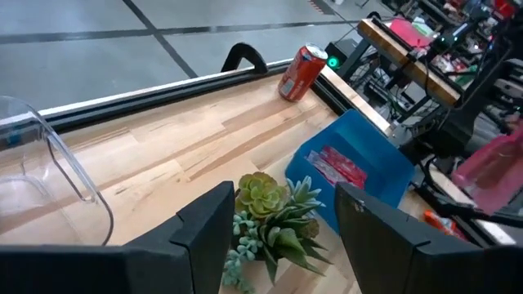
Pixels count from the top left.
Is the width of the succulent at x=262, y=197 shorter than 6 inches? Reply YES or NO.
YES

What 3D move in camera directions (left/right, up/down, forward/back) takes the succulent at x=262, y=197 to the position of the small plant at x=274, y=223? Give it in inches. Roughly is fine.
right by 1 inch, then down by 1 inch, then back by 1 inch

